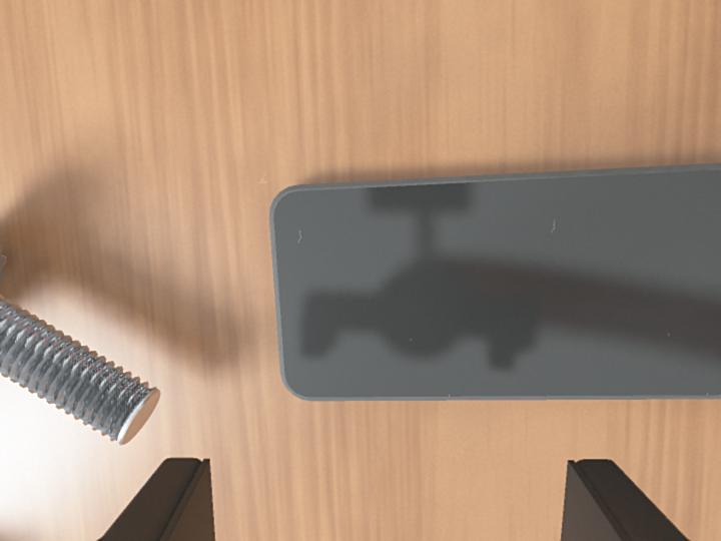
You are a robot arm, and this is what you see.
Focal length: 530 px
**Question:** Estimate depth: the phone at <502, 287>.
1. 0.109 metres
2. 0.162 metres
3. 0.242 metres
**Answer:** 2.

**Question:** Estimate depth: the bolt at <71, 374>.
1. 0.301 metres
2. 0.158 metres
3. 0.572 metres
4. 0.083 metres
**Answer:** 2.

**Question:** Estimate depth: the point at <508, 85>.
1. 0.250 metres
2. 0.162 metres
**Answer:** 2.

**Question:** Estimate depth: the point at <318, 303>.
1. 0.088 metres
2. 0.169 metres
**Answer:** 2.

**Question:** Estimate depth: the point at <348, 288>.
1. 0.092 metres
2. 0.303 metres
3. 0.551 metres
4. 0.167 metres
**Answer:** 4.

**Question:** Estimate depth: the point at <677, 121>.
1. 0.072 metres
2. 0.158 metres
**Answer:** 2.

